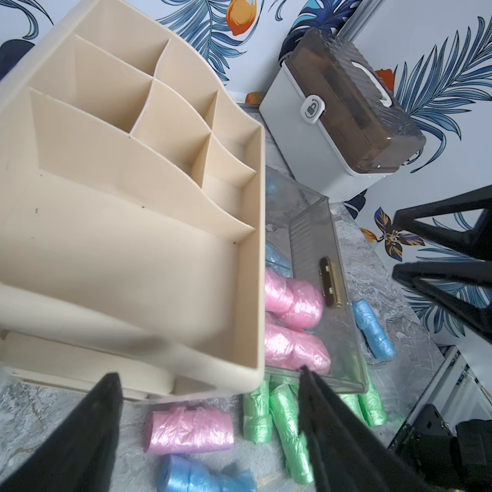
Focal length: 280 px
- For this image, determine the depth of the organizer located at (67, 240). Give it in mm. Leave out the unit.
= 149
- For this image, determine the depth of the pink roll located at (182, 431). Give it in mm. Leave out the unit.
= 317
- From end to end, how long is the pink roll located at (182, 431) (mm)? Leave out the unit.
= 107
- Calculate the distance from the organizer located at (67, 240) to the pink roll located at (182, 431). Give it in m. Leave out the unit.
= 0.27
